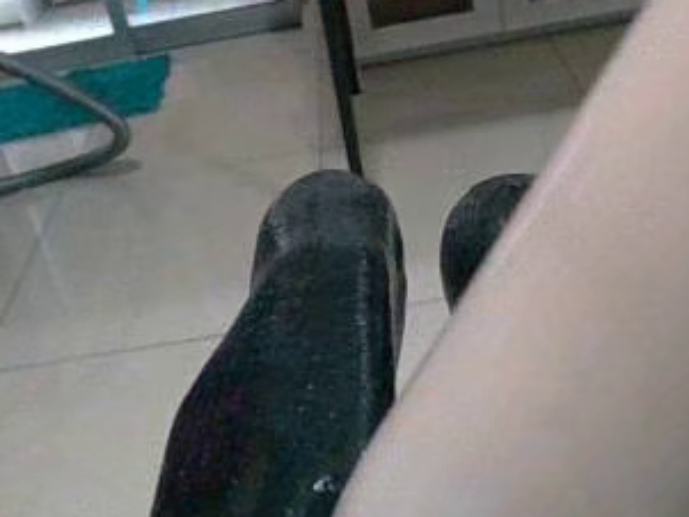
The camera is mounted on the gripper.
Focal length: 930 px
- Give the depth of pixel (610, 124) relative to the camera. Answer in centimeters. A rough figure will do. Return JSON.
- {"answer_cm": 6}
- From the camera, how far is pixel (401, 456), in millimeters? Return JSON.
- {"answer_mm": 72}
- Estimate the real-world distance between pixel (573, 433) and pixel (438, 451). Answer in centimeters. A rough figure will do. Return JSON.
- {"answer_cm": 1}
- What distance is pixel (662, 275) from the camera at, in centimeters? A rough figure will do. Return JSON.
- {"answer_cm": 6}
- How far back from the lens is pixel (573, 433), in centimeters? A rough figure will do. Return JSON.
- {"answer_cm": 6}
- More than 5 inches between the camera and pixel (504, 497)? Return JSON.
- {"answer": false}
